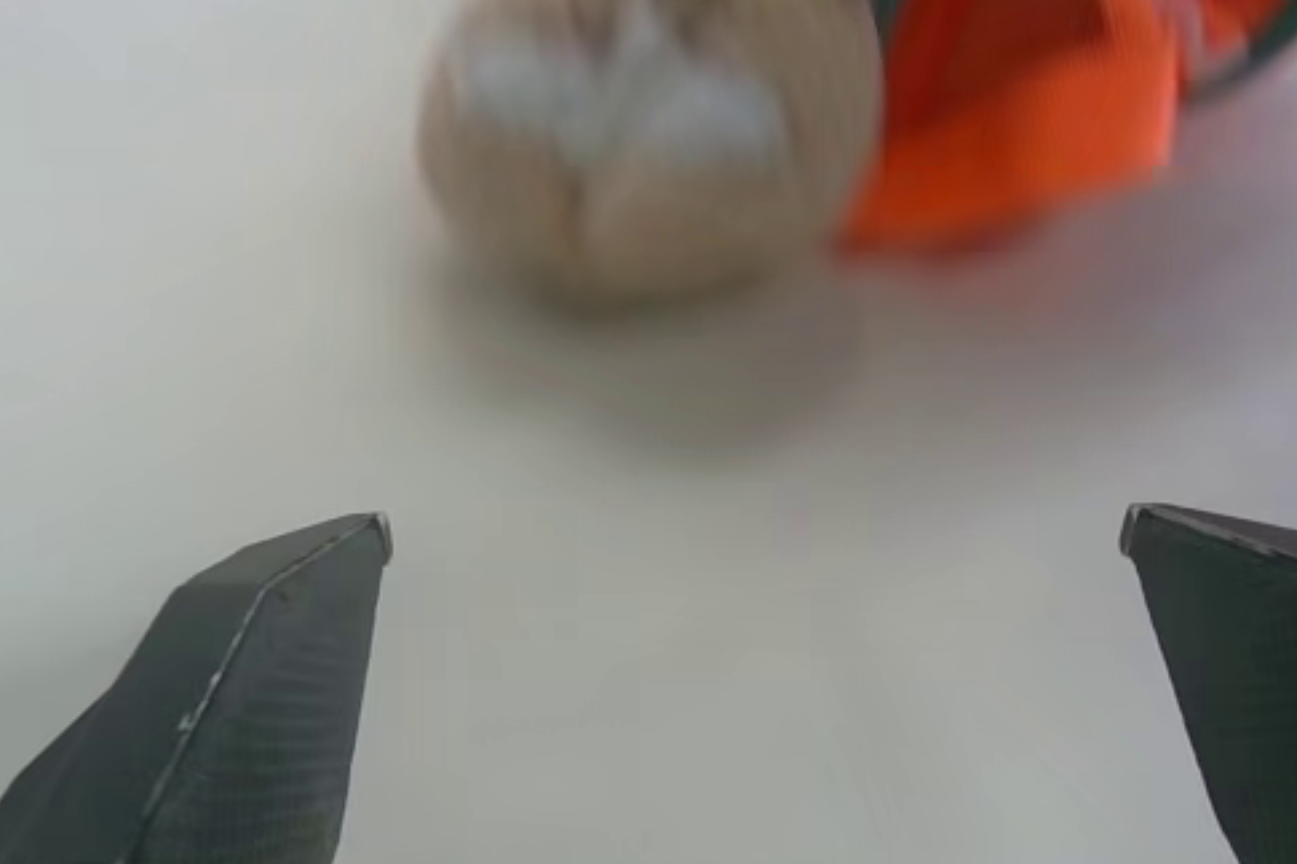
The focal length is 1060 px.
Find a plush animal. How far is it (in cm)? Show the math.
Pixel: (653, 111)
Edge pixels: (432, 70), (880, 93)
Size in the image = √((880 - 432)² + (93 - 70)²) = 449 px
True size ≈ 7.5 cm
Depth = focal length × true size / size in the image = 1060 × 7.5 / 449 = 17.7 cm
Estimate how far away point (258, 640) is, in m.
0.071
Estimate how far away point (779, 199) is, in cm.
17.8
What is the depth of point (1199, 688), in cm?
9.1
